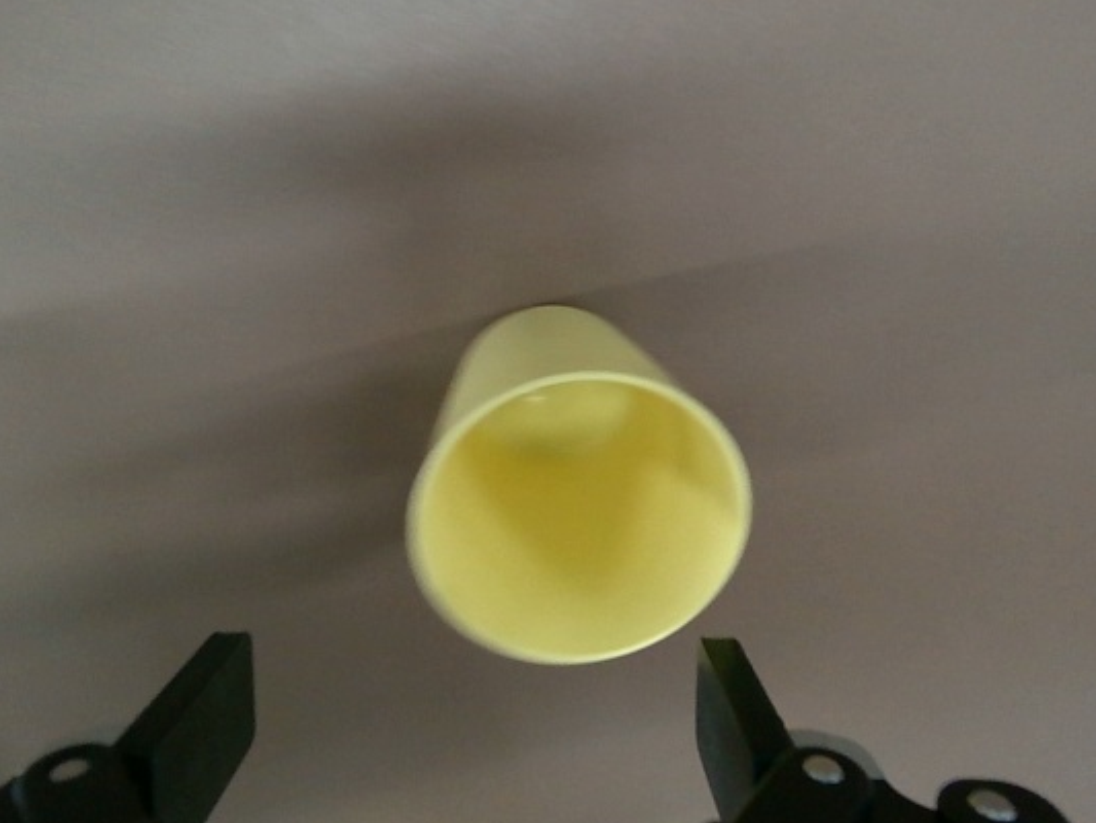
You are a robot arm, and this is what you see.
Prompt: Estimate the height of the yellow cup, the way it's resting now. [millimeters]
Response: 83

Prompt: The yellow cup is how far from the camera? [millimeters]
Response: 247

